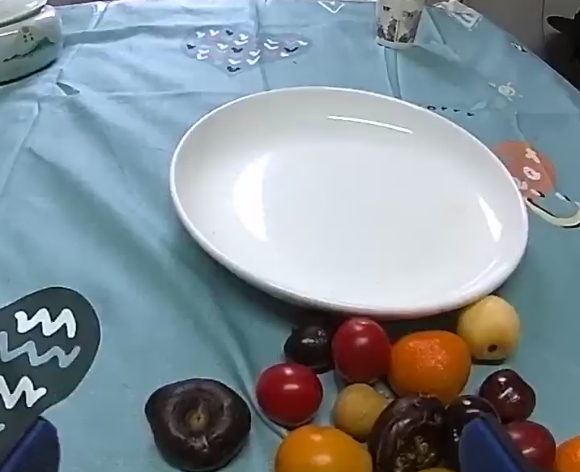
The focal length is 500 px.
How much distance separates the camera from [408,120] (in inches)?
16.89

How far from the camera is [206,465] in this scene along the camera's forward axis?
0.21m

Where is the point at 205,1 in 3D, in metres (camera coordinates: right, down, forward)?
(-0.129, -0.377, 0.725)

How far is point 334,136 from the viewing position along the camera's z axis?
0.42m

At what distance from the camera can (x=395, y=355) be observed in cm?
24.3

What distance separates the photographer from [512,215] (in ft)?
1.11

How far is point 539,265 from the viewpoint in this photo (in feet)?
1.12

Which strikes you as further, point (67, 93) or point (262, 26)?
point (262, 26)

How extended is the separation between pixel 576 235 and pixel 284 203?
24.6 cm

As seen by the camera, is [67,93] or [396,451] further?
[67,93]

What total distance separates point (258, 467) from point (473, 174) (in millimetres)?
286

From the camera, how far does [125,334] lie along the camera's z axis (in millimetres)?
268

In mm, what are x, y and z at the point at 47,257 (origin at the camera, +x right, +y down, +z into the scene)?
(-162, 12, 306)

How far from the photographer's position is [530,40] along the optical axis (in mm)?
1341

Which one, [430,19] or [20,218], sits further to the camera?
[430,19]

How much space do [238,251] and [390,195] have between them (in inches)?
5.26

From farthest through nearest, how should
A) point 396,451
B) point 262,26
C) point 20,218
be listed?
point 262,26 > point 20,218 > point 396,451

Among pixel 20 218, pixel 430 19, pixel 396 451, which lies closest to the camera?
pixel 396 451

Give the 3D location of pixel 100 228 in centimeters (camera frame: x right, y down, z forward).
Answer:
(-13.2, -0.7, 33.0)

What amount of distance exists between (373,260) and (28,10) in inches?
19.49

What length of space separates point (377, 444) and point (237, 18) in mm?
624

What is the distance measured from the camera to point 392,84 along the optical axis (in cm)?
54.3

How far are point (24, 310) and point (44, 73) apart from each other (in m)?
0.37
